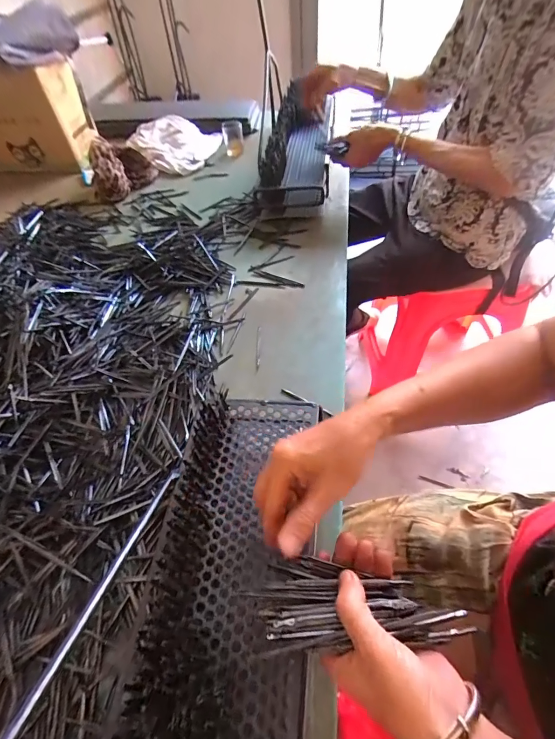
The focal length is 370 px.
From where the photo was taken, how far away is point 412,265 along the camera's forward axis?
844mm

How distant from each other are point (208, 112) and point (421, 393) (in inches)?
57.88

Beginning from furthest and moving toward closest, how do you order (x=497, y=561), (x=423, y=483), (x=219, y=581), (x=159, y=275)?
(x=423, y=483)
(x=159, y=275)
(x=497, y=561)
(x=219, y=581)

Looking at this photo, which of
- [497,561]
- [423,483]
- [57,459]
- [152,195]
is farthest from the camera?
[423,483]

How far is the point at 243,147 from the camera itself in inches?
44.82

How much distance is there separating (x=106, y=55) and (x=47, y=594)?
195.5 cm

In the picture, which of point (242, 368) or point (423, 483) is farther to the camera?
point (423, 483)

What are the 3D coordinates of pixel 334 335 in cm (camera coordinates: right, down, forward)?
(9.7, -5.8, 63.0)

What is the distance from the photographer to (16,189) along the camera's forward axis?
1.134 metres

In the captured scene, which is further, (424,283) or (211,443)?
(424,283)

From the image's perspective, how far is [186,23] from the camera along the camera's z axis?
1472 mm

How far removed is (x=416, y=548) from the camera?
0.426 metres

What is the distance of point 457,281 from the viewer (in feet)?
2.843

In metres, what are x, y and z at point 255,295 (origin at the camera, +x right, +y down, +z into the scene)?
(-0.042, -0.140, 0.700)

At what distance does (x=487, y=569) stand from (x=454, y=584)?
39 mm

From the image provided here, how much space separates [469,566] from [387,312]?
108.5cm

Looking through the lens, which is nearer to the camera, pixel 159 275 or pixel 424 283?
pixel 159 275

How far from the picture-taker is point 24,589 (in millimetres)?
384

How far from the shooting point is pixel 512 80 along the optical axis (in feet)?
1.914

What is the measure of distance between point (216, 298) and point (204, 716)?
0.578 meters

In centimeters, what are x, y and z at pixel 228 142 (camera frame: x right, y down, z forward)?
(-14.3, -66.9, 108.9)

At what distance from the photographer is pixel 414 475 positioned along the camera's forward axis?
3.532ft

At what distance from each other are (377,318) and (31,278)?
99.6 centimetres
